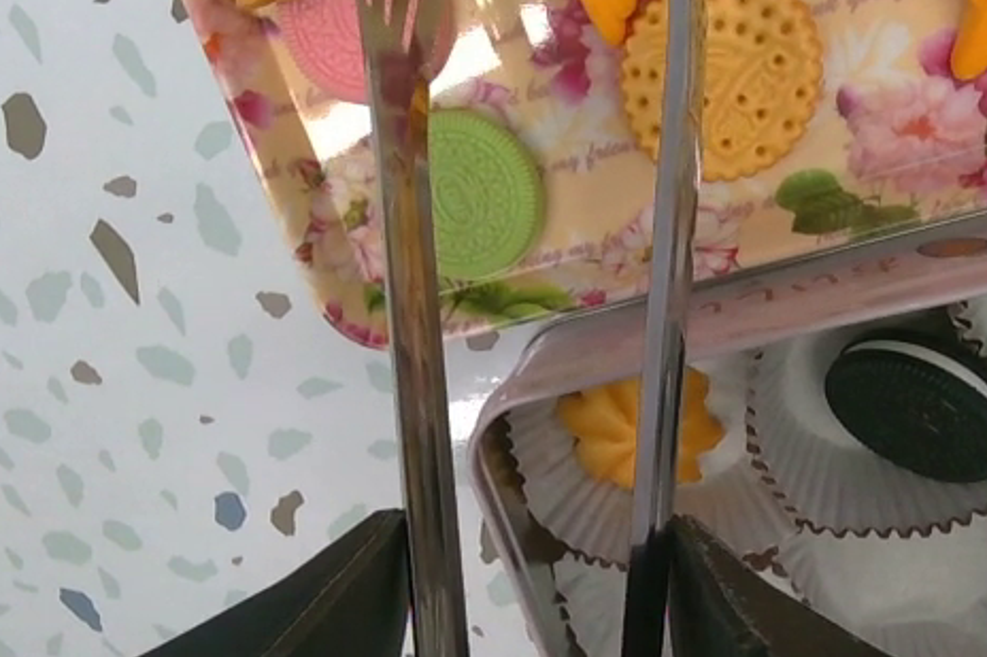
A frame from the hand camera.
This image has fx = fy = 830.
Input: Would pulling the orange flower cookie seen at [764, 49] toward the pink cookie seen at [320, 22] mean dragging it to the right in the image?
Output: no
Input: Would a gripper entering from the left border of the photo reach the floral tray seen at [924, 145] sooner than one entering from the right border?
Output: no
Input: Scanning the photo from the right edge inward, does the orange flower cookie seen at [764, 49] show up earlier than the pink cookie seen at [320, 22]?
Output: yes
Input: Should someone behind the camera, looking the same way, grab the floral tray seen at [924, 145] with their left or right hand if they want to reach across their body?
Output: left
